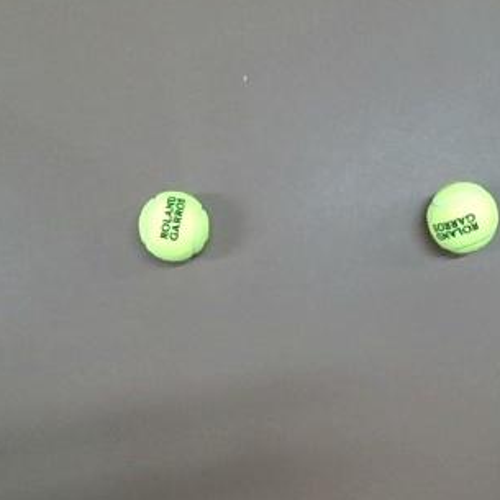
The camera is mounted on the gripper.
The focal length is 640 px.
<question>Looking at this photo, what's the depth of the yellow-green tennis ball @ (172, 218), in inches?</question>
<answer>About 23.7 in from the camera.</answer>
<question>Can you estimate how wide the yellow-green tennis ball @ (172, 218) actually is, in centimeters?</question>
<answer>I'd put it at 6.7 cm.</answer>
